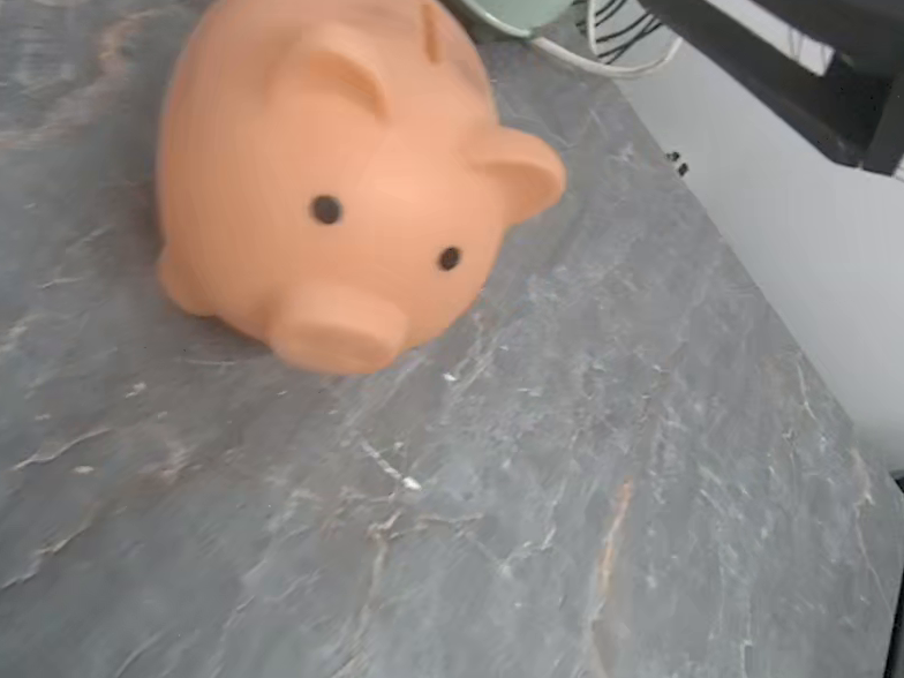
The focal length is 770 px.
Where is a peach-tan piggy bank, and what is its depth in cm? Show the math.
Location: (349, 182)
Edge pixels: (185, 50), (476, 293)
Span in pixels = sqrt((476 - 185)**2 + (293 - 50)**2) = 379 px
True span ~ 10.1 cm
Depth = focal length * true span / span in pixels = 770 * 10.1 / 379 = 20.5 cm
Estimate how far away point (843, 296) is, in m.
0.560
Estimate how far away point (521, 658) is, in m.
0.267
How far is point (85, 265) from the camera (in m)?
0.233
